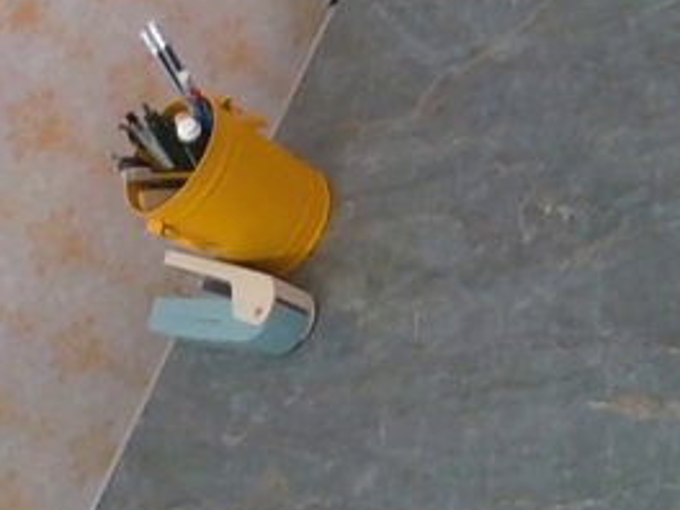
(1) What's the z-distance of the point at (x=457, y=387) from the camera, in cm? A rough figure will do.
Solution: 58 cm
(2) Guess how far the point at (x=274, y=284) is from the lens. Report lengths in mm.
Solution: 666 mm
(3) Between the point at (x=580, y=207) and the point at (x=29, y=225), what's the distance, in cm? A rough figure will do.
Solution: 42 cm
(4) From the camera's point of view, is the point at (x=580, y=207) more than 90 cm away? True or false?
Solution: false
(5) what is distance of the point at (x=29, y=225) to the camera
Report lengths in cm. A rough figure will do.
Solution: 77 cm
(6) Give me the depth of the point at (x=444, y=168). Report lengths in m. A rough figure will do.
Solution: 0.67 m
